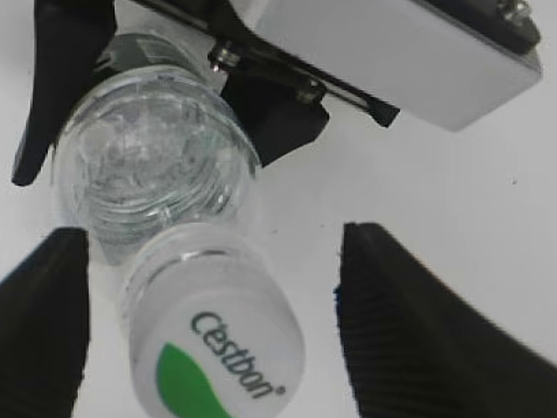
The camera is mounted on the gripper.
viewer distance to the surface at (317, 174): 34.4 cm
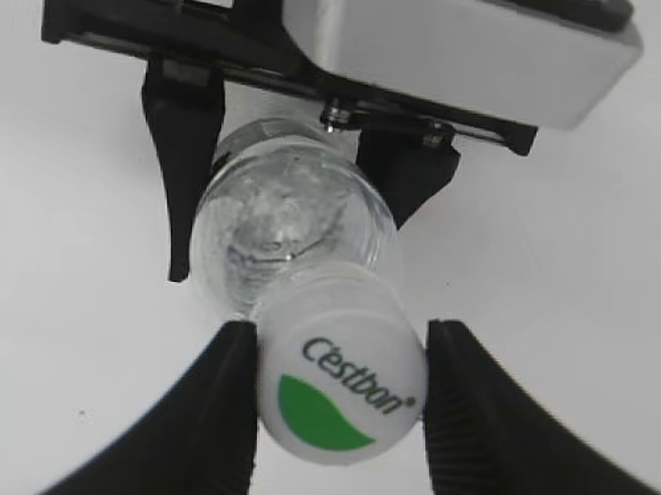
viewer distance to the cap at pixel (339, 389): 11.8 cm
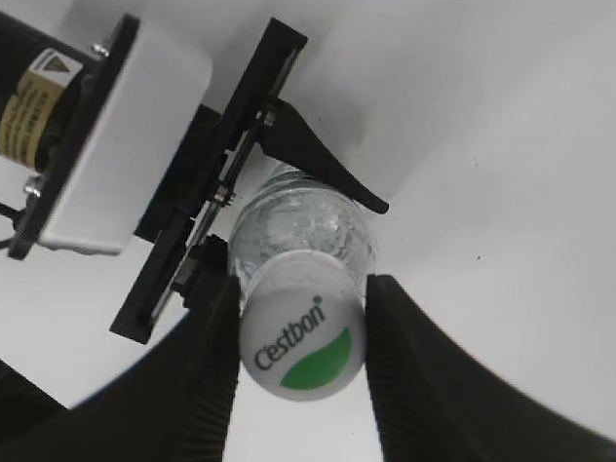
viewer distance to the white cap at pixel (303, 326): 11.8 cm
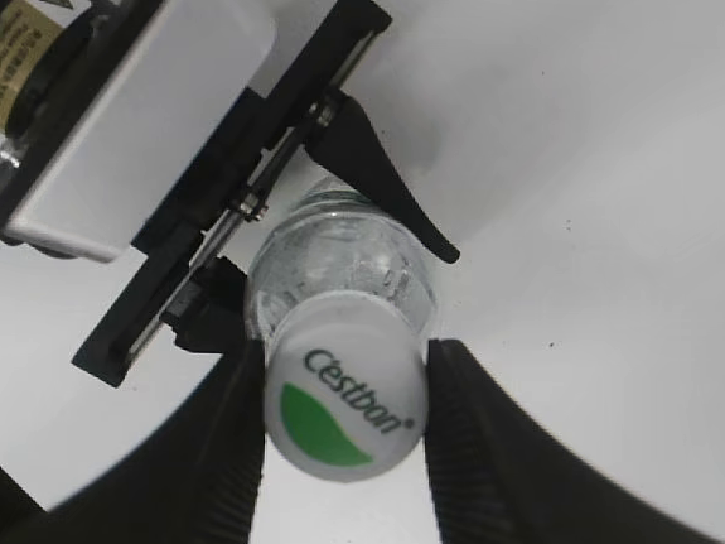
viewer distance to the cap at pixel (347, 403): 11.5 cm
